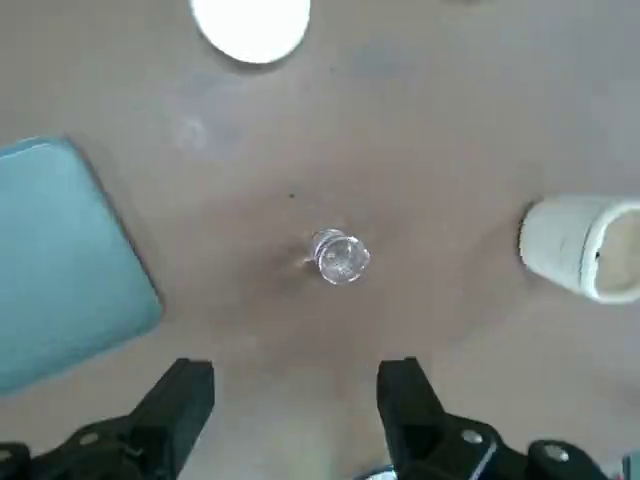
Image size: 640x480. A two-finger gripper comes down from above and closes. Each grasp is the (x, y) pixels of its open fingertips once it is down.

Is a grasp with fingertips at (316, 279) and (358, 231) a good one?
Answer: Yes

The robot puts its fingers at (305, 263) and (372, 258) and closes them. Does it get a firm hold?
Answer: Yes

